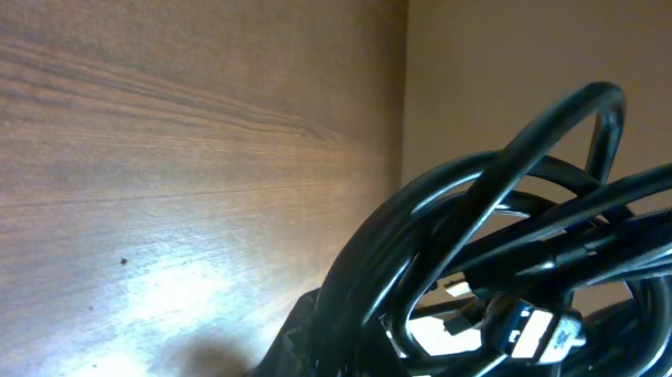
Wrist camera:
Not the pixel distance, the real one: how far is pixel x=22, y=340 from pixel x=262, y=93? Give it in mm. 318 mm
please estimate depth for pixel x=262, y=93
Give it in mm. 437 mm
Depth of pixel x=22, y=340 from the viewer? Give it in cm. 24.2 cm
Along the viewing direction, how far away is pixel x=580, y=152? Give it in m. 0.739 m
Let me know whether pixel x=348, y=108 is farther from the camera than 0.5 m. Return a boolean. True
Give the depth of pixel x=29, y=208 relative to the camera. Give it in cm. 24.1 cm
